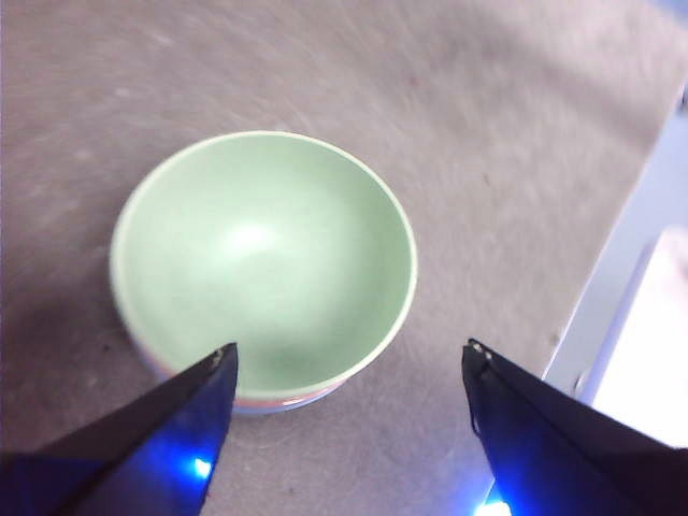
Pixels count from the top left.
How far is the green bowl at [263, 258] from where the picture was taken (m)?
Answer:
0.344 m.
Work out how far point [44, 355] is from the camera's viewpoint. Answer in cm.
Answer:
31.1 cm.
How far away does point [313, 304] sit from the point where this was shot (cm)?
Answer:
33.0 cm.
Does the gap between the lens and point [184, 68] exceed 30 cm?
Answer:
Yes.
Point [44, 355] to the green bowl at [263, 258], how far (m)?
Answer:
0.150 m.
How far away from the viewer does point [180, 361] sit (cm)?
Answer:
25.9 cm.
